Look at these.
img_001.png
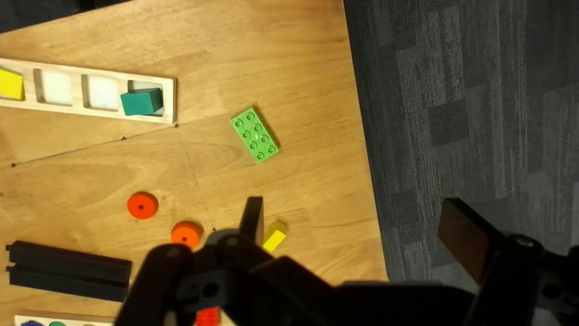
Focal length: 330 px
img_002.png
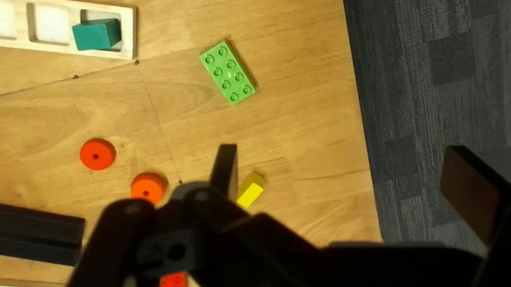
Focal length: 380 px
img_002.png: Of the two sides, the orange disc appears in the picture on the left.
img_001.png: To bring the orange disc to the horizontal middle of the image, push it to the right.
